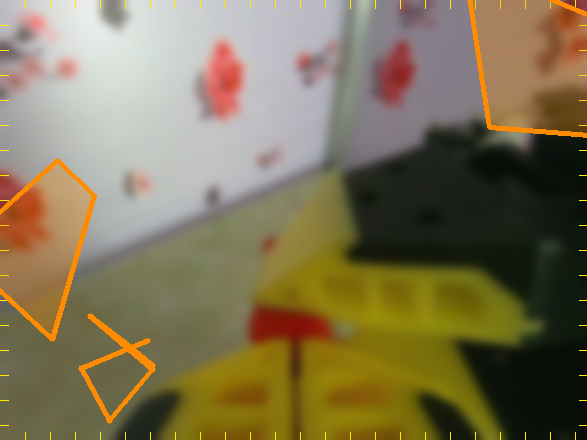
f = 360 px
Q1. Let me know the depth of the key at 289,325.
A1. About 8.9 centimetres

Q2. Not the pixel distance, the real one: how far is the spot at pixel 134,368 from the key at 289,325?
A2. About 39.7 centimetres

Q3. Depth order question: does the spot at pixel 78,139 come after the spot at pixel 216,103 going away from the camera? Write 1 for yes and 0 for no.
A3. 0

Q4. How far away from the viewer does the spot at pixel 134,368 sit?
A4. About 41.1 centimetres

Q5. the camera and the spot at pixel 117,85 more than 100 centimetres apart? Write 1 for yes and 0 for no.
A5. 0

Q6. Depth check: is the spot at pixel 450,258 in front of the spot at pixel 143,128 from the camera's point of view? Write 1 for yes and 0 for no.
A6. 1

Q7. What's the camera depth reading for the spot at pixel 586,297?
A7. About 6.4 centimetres

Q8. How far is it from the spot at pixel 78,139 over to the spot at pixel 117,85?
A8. About 8.5 centimetres

